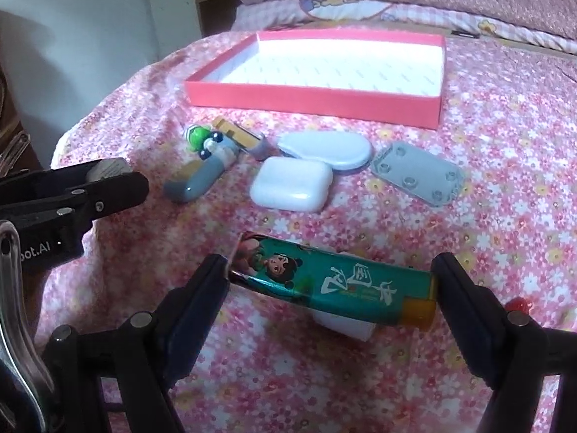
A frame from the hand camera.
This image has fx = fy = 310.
<question>Is the teal tube near (331,277) nearer the camera than the white rounded case near (292,184), or is it the reverse?</question>
<answer>The teal tube.</answer>
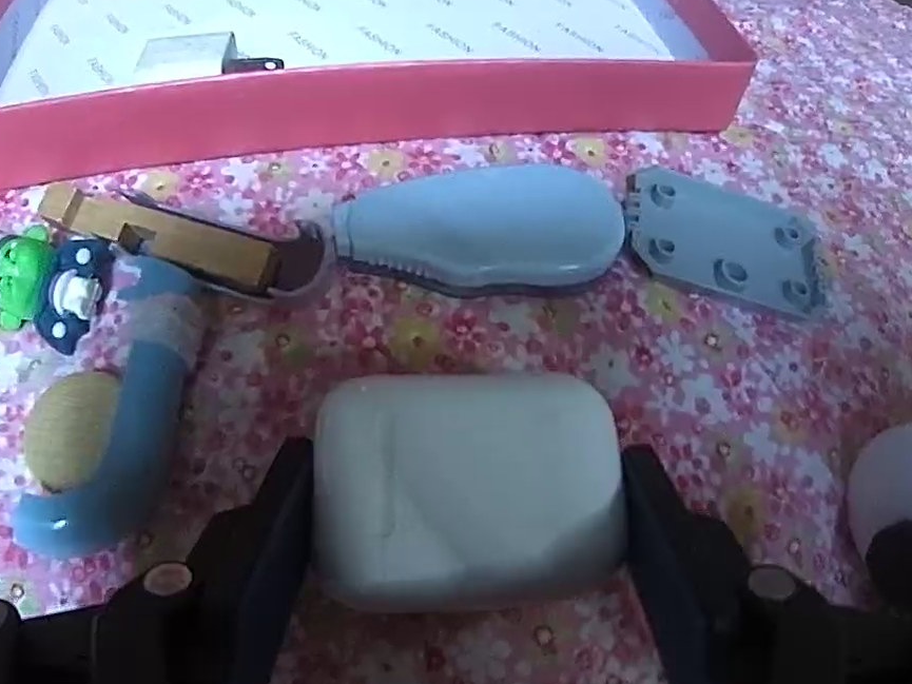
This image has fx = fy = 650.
<question>Is the grey studded plate near (728,243) nearer the camera than the wooden clip near (163,238), or is it the reverse?</question>
<answer>The wooden clip.</answer>
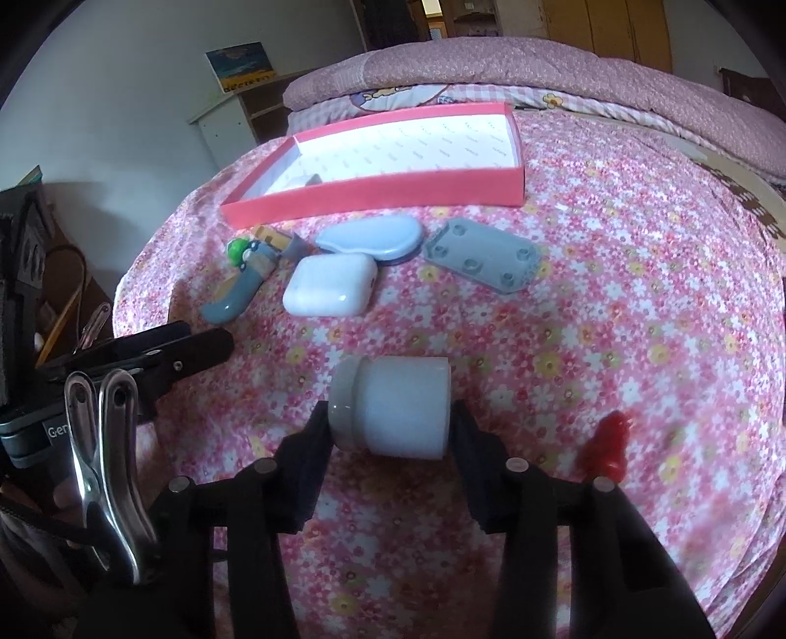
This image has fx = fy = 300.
<question>Is the tray near (373,198) nearer the camera than the small white cylindrical jar near (393,408), or is it the reverse?</question>
<answer>The small white cylindrical jar.</answer>
